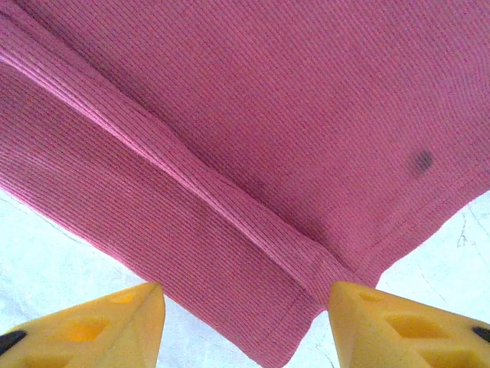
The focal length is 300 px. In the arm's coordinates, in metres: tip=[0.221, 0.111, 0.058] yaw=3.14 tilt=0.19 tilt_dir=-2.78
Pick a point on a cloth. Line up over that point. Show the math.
Cloth: at (256, 152)
Going straight down, the gripper lands at: (226, 222)
Offset right in the image ≈ 0.014 m
Offset up in the image ≈ 0.032 m
Image right, in the arm's axes = (cos(yaw), sin(yaw)) = (cos(3.14), sin(3.14)) = (-1.000, 0.002)
Image up, in the arm's axes = (-sin(yaw), cos(yaw)) = (-0.002, -1.000)
Move = offset right × image right + offset up × image up = 0.014 × (-1.000, 0.002) + 0.032 × (-0.002, -1.000) = (-0.014, -0.032) m
Goal = tip + move = (0.221, 0.111) + (-0.014, -0.032) = (0.207, 0.079) m
Length of the move = √((-0.014)² + (-0.032)²) = 0.035 m
Lined up to begin with (within 0.02 m)? 0.035 ≥ 0.02, so no
